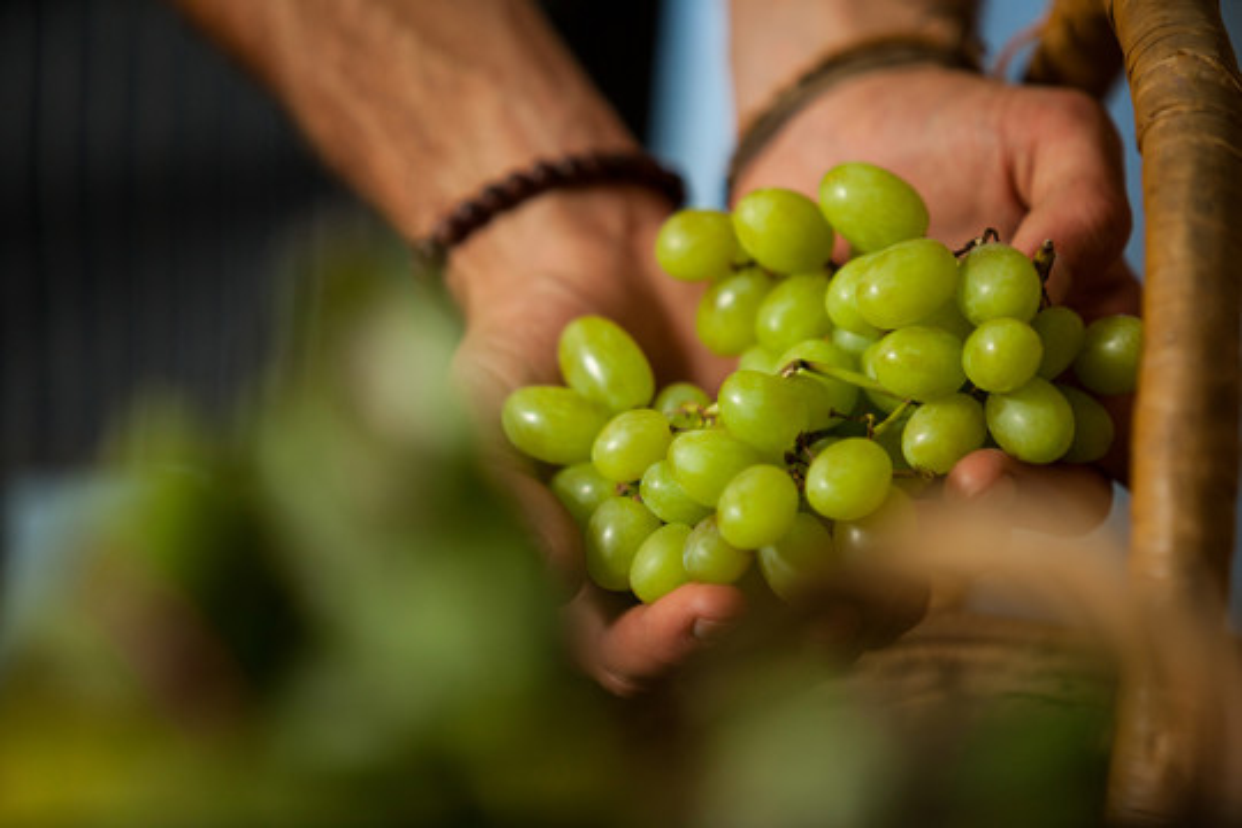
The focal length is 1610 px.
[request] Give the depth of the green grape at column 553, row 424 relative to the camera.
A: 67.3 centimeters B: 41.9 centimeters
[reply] B
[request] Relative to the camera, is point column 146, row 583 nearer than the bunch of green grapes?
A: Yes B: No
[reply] A
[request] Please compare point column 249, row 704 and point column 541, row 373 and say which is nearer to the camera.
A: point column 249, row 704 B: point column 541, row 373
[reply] A
